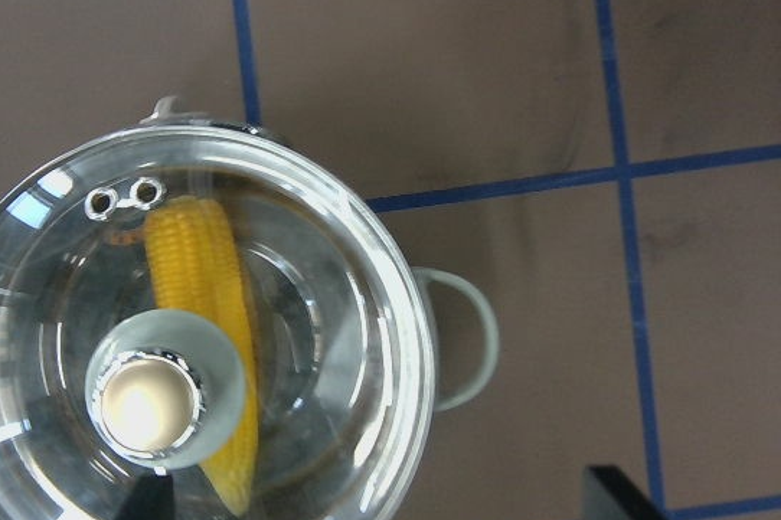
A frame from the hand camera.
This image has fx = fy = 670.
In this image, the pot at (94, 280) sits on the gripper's left.
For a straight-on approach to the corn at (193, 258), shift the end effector eighty-one millimetres left and twenty-nine millimetres up.
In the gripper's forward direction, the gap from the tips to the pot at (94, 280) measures two hundred six millimetres.
